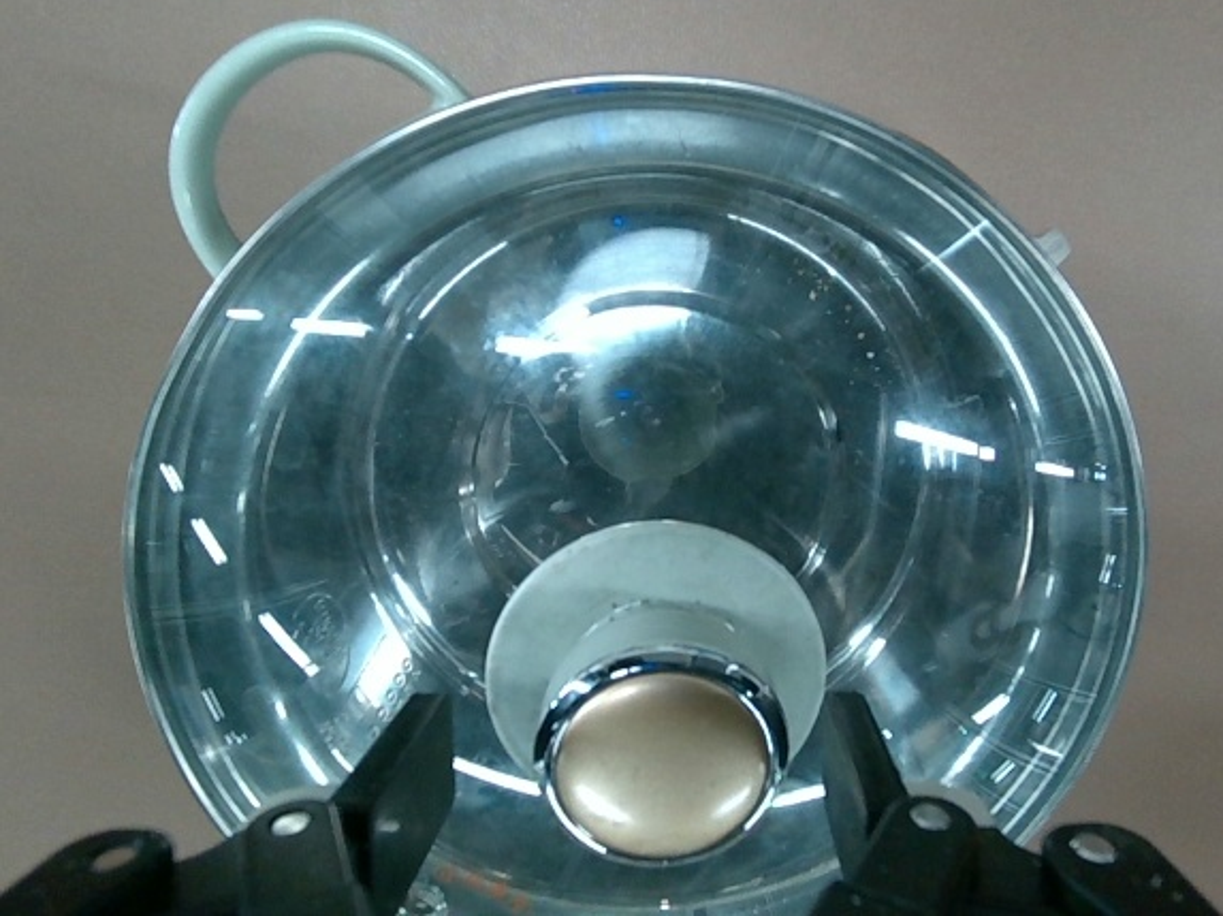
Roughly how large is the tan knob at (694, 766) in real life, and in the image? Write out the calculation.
Physical span: about 3.8 cm
Opposite edges: (553, 766), (771, 766)
Span in the image = 771 - 553 = 218 px
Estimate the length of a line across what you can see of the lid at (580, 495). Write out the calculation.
Physical span: about 23.3 cm
Opposite edges: (131, 495), (1140, 495)
Span in the image = 1140 - 131 = 1009 px
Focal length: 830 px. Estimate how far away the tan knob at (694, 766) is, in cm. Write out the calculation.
Distance = focal length * physical span / span in the image = 830 * 3.8 / 218 = 14.5 cm
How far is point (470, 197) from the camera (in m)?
0.181
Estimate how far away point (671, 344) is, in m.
0.239
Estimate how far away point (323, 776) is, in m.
0.220
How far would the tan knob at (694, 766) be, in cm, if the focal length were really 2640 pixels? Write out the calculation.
Distance = focal length * physical span / span in the image = 2640 * 3.8 / 218 = 46.0 cm
